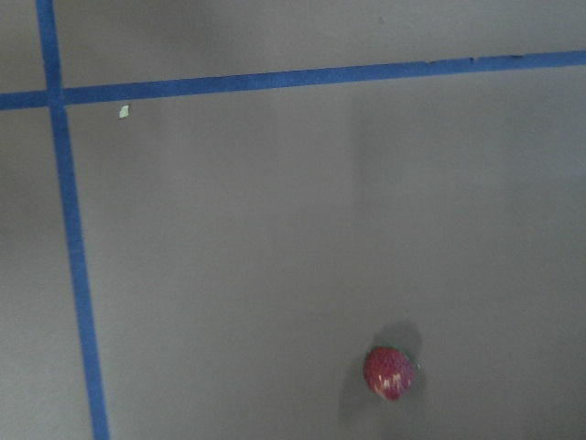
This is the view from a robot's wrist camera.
width of the strawberry - 1.2 inches.
measured depth of the strawberry - 10.3 inches.
